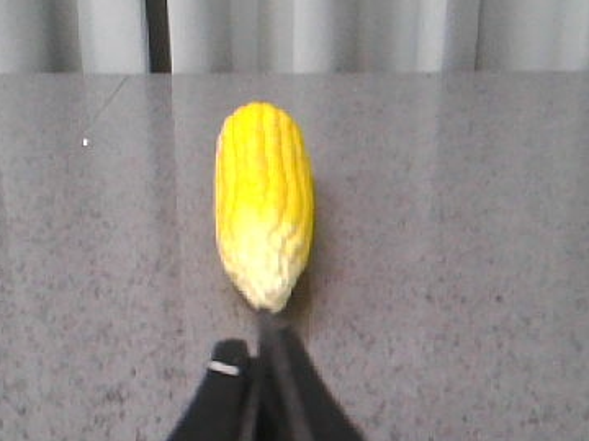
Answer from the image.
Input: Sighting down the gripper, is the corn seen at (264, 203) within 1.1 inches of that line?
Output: No
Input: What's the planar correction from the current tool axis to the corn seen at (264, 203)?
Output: Right by 3 millimetres / down by 59 millimetres.
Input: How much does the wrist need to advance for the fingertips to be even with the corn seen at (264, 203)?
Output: 216 millimetres.
